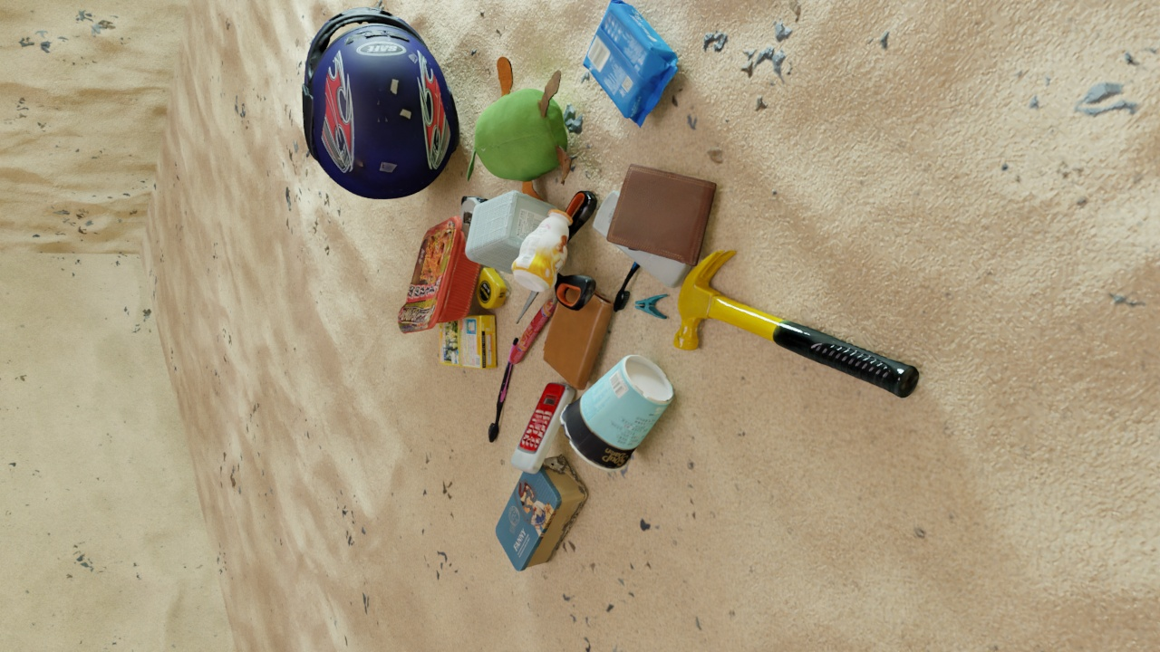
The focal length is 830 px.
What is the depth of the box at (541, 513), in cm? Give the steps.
Edges: (568, 461), (508, 559)
Actual size ≈ 16.8 cm
Size in pixels = √((568 − 508)² + (559 − 461)²) = 115 px
Depth = focal length × actual size ÷ size in pixels = 830 × 16.8 ÷ 115 = 121.3 cm
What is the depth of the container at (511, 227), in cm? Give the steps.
Edges: (524, 193), (477, 263)
Actual size ≈ 12.1 cm
Size in pixels = √((524 − 477)² + (263 − 193)²) = 84 px
Depth = focal length × actual size ÷ size in pixels = 830 × 12.1 ÷ 84 = 119.6 cm
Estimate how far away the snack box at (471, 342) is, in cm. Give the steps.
Edges: (439, 341), (496, 341)
Actual size ≈ 9.5 cm
Size in pixels = 496 − 439 = 57 px
Depth = focal length × actual size ÷ size in pixels = 830 × 9.5 ÷ 57 = 138.3 cm
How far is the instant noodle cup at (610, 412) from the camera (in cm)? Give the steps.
Edges: (651, 361), (580, 456)
Actual size ≈ 14.9 cm
Size in pixels = √((651 − 580)² + (456 − 361)²) = 119 px
Depth = focal length × actual size ÷ size in pixels = 830 × 14.9 ÷ 119 = 103.9 cm
